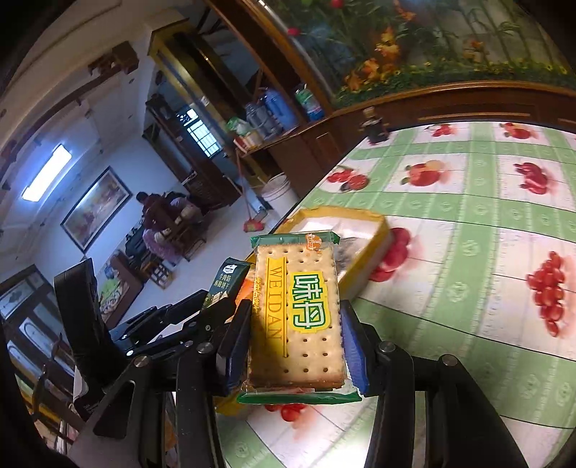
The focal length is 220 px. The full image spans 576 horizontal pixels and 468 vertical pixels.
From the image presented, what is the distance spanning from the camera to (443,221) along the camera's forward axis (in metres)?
0.235

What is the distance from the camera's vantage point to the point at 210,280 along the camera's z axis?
2196 mm

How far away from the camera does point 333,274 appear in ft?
0.402

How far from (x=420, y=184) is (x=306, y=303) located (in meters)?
0.308

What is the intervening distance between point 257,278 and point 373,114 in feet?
1.788

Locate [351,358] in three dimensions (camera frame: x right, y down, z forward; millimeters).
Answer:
(23, 44, 79)

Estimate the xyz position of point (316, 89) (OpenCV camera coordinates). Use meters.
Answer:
(0.145, -1.008, 1.146)

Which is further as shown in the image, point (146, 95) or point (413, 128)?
point (146, 95)

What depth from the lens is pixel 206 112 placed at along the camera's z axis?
5.937 ft

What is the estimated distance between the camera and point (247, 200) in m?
2.442

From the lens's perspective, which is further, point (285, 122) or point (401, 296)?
point (285, 122)

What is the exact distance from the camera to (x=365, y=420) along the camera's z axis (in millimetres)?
138

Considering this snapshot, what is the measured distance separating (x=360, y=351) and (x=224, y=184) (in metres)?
3.937

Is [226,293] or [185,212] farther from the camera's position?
[185,212]

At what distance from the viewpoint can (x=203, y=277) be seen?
92.29 inches

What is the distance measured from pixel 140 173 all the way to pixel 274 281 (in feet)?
17.430

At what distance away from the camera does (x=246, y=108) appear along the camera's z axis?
1477 millimetres
